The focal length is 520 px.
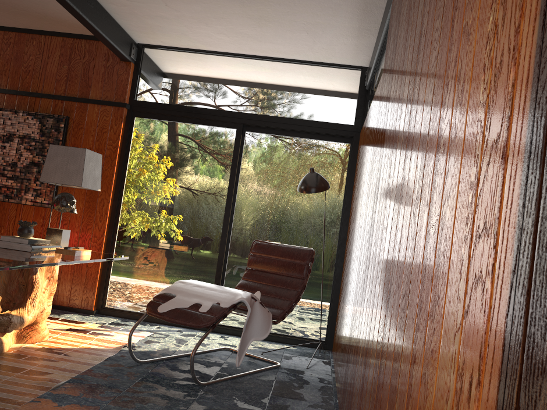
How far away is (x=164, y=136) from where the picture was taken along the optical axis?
4845 mm

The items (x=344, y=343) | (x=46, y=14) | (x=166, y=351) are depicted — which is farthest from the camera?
(x=46, y=14)

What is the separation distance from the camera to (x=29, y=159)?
4783mm

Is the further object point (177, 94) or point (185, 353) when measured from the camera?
point (177, 94)

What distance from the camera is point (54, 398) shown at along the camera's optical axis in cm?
255

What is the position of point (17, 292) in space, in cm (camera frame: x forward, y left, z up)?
(336, 167, -57)

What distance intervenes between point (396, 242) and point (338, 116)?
3.26 m

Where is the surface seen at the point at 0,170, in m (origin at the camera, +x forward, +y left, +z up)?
(4.83, 2.55, 0.33)

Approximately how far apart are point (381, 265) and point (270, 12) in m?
2.59

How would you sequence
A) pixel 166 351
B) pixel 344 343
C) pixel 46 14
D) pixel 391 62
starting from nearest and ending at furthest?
pixel 391 62
pixel 344 343
pixel 166 351
pixel 46 14

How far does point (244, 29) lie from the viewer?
4236 mm

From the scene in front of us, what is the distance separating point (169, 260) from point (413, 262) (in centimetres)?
375

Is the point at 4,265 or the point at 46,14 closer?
the point at 4,265

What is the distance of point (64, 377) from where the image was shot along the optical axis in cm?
287

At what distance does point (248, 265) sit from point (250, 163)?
1.05 metres

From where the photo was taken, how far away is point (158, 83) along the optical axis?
16.0 ft

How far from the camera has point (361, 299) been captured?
247 centimetres

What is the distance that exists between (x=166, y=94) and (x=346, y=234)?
6.99ft

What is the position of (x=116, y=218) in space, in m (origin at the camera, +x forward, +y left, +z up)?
(4.82, 1.47, -0.12)

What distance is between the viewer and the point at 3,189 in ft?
15.7

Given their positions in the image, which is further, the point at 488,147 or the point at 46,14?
the point at 46,14

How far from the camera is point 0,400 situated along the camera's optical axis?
95.5 inches

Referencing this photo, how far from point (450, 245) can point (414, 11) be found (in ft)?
4.13
